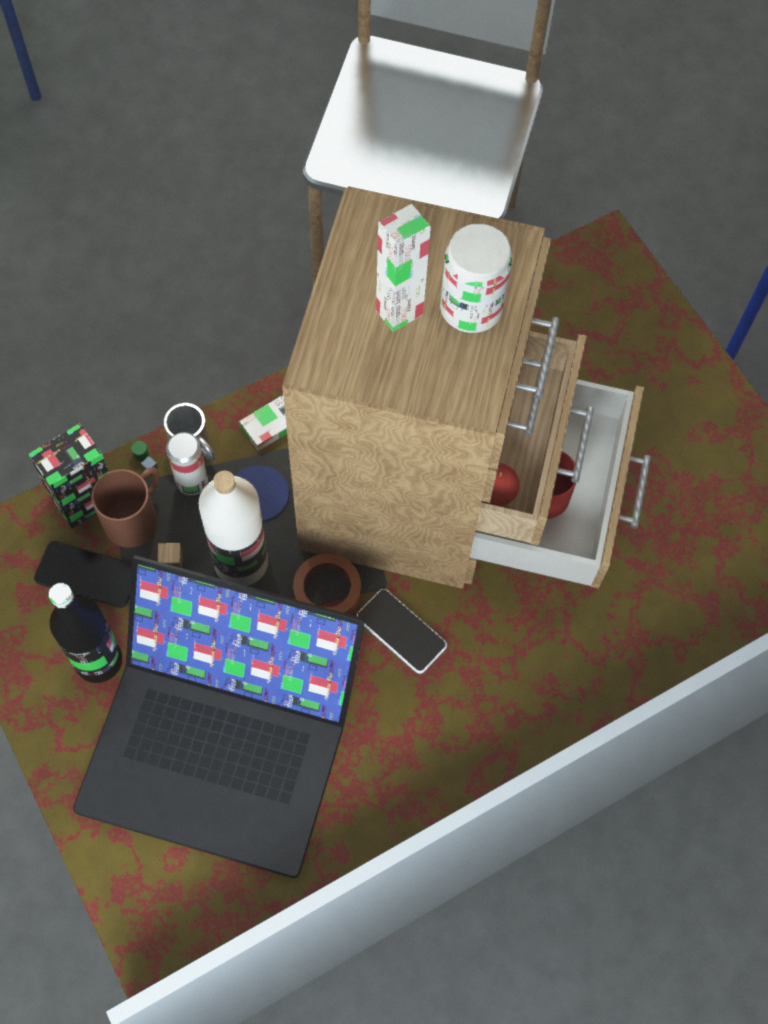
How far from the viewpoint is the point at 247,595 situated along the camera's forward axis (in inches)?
77.25

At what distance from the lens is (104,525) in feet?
7.005

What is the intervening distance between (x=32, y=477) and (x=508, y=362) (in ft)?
5.353

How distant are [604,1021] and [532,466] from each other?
122.0cm

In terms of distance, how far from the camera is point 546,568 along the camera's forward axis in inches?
80.29

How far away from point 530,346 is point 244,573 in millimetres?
567

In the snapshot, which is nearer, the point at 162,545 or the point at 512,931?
the point at 162,545

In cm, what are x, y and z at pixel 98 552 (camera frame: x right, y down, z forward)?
(-46.4, 6.6, 218.7)

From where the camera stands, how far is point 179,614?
2.013 meters

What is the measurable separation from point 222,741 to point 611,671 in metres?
0.617

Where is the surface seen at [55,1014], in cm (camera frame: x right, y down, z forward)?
(-63.1, 96.5, 258.5)

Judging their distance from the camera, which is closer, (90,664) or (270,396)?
(90,664)

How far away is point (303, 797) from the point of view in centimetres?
202.3

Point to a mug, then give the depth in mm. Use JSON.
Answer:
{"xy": [123, 502], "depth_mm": 2218}

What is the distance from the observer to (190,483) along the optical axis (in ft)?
7.162

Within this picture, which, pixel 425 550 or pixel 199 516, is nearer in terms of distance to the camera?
pixel 425 550

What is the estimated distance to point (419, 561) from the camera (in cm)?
211.2

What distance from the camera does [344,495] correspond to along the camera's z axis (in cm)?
195.2
